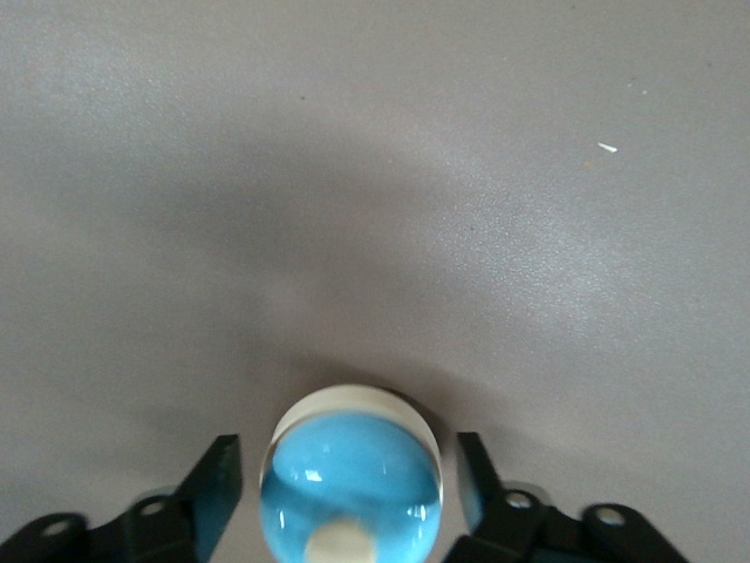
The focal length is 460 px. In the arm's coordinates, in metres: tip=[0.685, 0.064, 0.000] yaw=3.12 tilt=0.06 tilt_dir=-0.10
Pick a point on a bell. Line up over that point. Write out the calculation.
Bell: at (352, 481)
Going straight down, the gripper lands at: (348, 448)
Gap right in the picture ≈ 0.005 m
Gap up in the picture ≈ 0.006 m (as if seen from straight overhead; perspective puts the point's pixel below the landing spot)
Picture right, in the arm's axes = (cos(yaw), sin(yaw)) = (cos(3.12), sin(3.12)) = (-1.000, 0.022)
Picture up, in the arm's axes = (-sin(yaw), cos(yaw)) = (-0.022, -1.000)
Move = gap right × picture right + gap up × picture up = 0.005 × (-1.000, 0.022) + 0.006 × (-0.022, -1.000) = (-0.005, -0.006) m
New position = tip + move = (0.685, 0.064) + (-0.005, -0.006) = (0.680, 0.058) m
Distance to move = √((-0.005)² + (-0.006)²) = 0.008 m
Already lined up (within 0.02 m)? 0.008 < 0.02, so yes
